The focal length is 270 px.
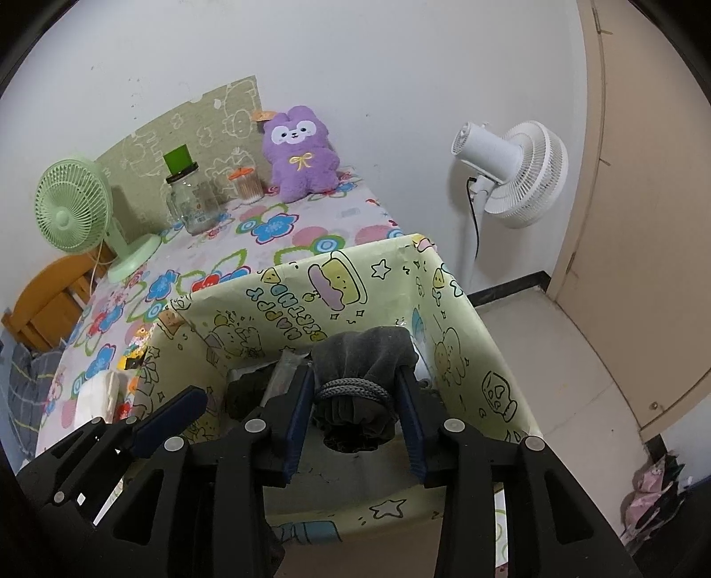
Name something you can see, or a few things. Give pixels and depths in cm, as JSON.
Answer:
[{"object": "grey drawstring pouch", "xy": [356, 378], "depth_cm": 10.6}]

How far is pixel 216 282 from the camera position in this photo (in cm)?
35.2

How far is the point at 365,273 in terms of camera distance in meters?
0.181

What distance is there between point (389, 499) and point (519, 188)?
2.009 ft

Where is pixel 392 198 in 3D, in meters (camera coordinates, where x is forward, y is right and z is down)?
(0.697, 0.106, -0.289)

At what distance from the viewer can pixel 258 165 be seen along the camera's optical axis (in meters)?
0.554

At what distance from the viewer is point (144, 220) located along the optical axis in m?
0.544

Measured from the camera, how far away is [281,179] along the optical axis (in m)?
0.471

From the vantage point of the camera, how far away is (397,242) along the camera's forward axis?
17.4 cm

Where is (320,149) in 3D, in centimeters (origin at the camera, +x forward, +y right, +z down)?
(46.5, -6.3, -30.0)

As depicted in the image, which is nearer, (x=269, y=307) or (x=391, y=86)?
(x=269, y=307)

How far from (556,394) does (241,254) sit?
3.650 feet

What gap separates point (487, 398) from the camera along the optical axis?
10.7cm

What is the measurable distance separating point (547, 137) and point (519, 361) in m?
0.834

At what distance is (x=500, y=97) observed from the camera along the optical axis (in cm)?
51.6

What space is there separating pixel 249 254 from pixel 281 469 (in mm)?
369

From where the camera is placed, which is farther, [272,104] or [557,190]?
[272,104]
